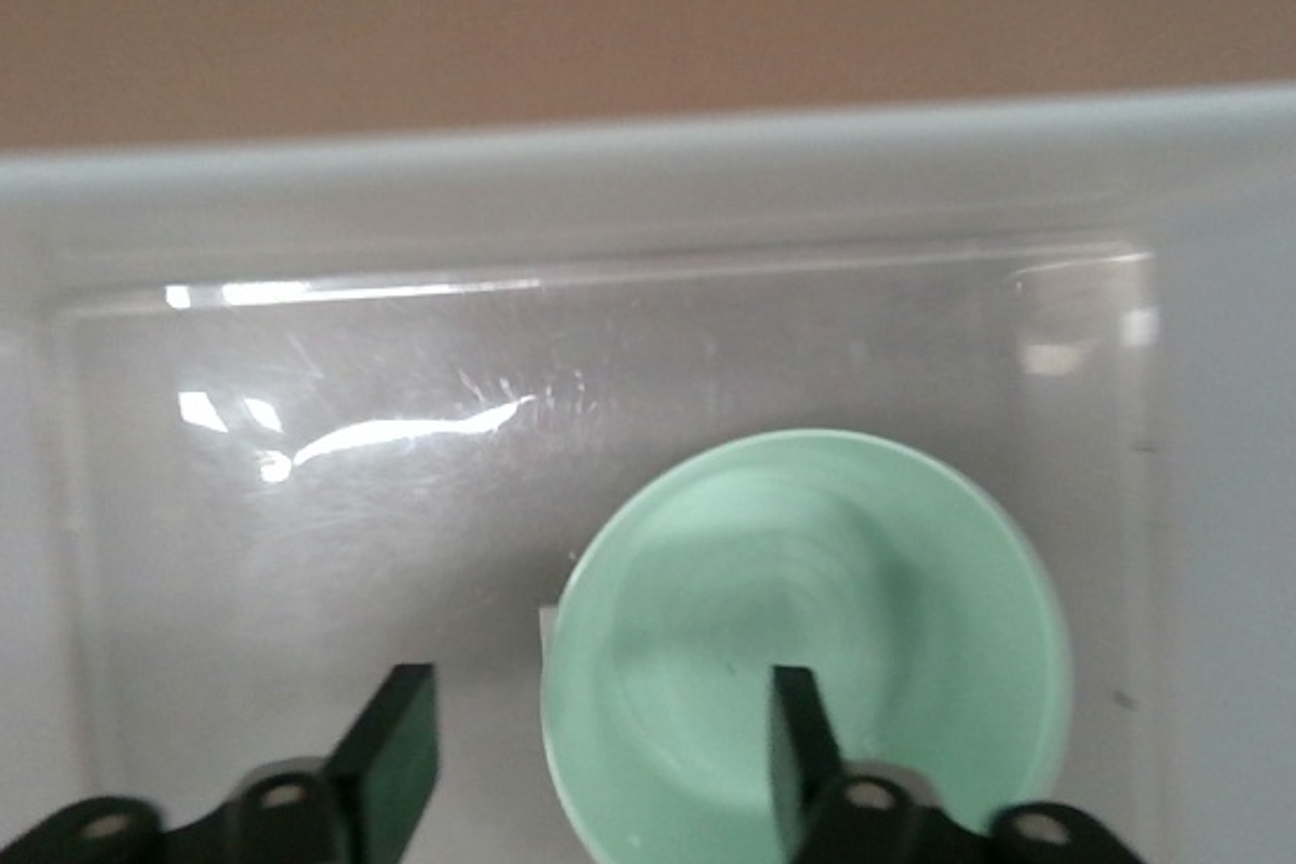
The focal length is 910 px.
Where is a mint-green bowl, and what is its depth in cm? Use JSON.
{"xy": [841, 555], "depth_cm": 24.7}
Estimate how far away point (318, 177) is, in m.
0.150
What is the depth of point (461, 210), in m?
0.180
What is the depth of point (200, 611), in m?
0.234
